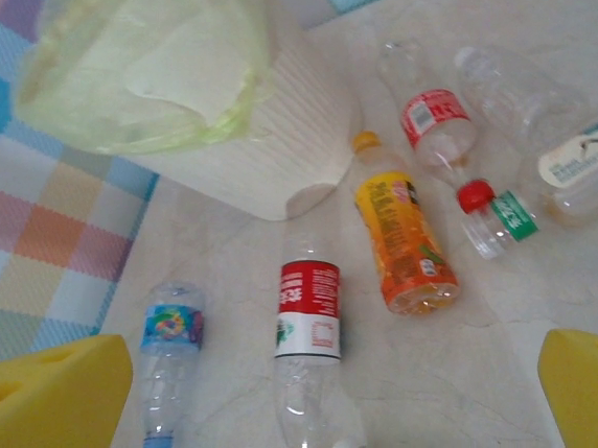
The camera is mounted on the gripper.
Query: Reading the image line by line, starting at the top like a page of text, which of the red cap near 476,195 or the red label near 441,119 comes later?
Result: the red cap
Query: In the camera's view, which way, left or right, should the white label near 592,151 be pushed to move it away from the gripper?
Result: right
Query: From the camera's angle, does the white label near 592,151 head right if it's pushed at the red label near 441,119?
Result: no
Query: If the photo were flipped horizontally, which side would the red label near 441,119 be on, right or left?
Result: left
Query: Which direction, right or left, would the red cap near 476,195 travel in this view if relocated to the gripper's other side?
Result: left
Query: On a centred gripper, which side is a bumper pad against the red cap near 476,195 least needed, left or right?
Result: left
